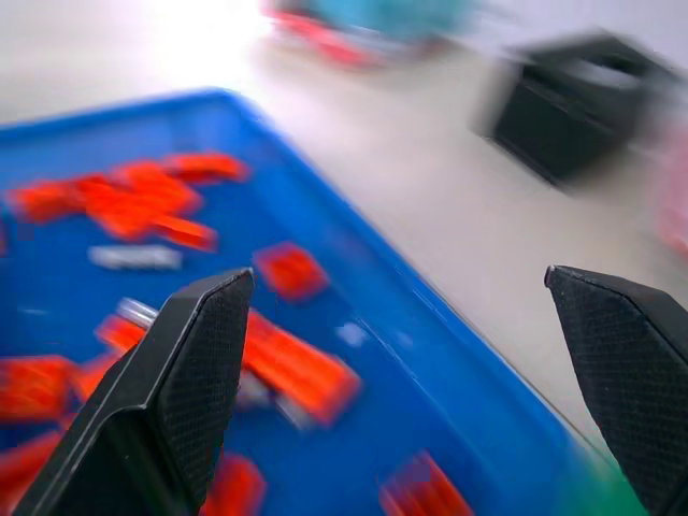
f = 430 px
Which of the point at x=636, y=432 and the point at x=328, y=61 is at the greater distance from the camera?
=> The point at x=328, y=61.
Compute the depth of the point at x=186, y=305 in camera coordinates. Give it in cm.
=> 7.3 cm.
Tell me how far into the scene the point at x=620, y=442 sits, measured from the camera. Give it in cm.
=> 7.4 cm.
